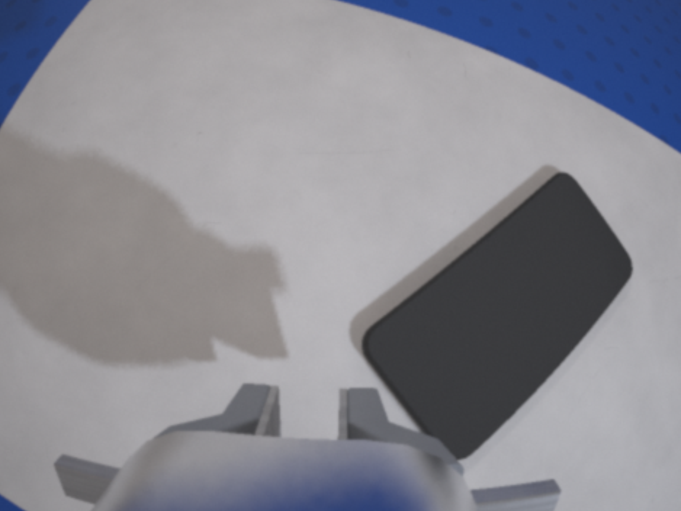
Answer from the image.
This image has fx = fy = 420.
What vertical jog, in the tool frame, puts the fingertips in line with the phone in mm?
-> Up by 16 millimeters
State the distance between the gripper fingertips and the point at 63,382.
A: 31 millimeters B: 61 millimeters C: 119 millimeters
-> C
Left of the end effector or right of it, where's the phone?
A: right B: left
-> A
